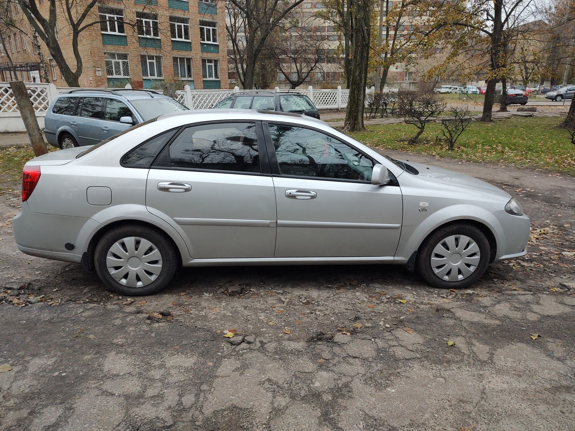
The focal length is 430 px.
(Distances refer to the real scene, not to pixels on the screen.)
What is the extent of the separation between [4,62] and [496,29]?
48.5 m

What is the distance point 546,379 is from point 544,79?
2215cm

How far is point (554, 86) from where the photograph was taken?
61.3 metres

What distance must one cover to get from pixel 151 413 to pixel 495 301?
308cm

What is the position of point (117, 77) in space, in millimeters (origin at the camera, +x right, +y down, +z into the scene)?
(-14871, -12060, 37219)

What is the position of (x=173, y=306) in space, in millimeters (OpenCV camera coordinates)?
(-987, 792, 3701)

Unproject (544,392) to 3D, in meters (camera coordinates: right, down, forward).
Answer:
(1.60, 1.10, 2.65)

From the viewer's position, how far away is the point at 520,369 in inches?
113

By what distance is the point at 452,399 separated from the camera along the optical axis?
2.58 meters

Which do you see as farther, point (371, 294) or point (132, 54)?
point (132, 54)

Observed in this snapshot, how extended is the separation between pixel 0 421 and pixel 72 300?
5.10 ft

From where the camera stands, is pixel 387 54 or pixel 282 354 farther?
pixel 387 54

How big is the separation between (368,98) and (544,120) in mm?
10078

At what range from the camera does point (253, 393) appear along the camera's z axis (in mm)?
2600

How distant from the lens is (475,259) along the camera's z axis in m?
4.05

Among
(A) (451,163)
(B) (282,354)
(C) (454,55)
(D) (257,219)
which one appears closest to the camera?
(B) (282,354)

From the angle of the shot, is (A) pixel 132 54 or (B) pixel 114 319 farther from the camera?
(A) pixel 132 54

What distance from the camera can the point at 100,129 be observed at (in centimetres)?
949

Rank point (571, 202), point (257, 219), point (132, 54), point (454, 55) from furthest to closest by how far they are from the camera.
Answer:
point (132, 54) → point (454, 55) → point (571, 202) → point (257, 219)

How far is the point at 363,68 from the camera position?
619 inches

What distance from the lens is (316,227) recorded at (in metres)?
3.84

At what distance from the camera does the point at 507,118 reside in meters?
22.5

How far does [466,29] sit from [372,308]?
18364mm
